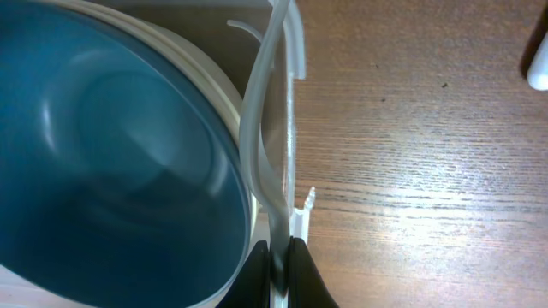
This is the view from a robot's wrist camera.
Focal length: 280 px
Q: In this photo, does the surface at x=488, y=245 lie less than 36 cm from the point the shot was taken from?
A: Yes
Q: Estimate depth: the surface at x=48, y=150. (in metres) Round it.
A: 0.17 m
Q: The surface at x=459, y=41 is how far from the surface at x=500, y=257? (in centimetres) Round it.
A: 19 cm
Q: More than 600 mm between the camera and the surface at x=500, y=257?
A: No
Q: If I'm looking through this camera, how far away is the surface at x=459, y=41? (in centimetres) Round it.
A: 16 cm
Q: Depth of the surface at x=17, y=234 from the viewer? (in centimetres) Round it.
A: 16 cm
